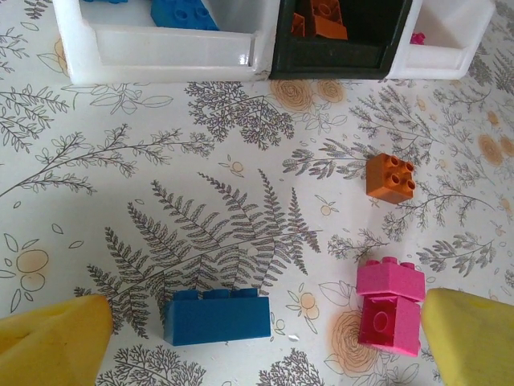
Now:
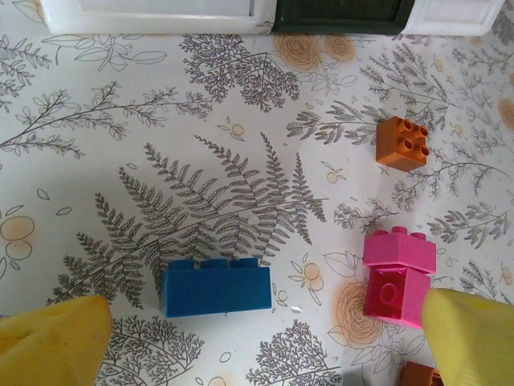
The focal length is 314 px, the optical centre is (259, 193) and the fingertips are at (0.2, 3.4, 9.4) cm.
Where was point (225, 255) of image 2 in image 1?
[226, 285]
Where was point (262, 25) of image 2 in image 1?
[260, 73]
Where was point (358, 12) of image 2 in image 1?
[346, 61]
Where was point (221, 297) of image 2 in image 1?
[222, 326]
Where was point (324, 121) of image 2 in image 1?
[317, 157]
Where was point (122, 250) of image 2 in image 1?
[129, 281]
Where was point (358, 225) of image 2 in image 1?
[351, 255]
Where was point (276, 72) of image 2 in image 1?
[273, 113]
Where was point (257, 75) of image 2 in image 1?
[255, 116]
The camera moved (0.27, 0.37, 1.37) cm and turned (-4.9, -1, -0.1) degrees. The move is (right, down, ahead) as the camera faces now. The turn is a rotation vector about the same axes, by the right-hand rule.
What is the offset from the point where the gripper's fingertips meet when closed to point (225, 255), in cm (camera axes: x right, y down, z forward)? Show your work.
Match in image 1: (226, 285)
Lens distortion: small
With the camera's turn undone = (226, 285) rotated by (4.9, 1, 0.1) degrees = (232, 256)
Parallax in x = 232 - 225 = 7 px, too small to triangulate
Depth ≈ 17.6 cm
Right of the camera = (x - centre x) * depth / focal length = (225 - 259) * 17.6 / 314 = -1.9 cm
Down from the camera = (y - centre y) * depth / focal length = (255 - 193) * 17.6 / 314 = 3.5 cm
Offset = (right, down, depth) - fingertips = (-1.9, 3.5, 17.6) - (0.2, 3.4, 9.4) = (-2.1, 0.1, 8.2) cm
If I closed now, would that point be between the fingertips? no
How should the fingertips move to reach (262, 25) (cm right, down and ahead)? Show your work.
Match in image 1: (260, 73)
Lens distortion: small, but the shift is too small to rely on once the turn is undone
Depth ≈ 18.7 cm
Right of the camera = (x - centre x) * depth / focal length = (262 - 259) * 18.7 / 314 = 0.2 cm
Down from the camera = (y - centre y) * depth / focal length = (25 - 193) * 18.7 / 314 = -10.0 cm
Offset = (right, down, depth) - fingertips = (0.2, -10.0, 18.7) - (0.2, 3.4, 9.4) = (0.0, -13.4, 9.3) cm
If I closed now, would that point be between the fingertips? no
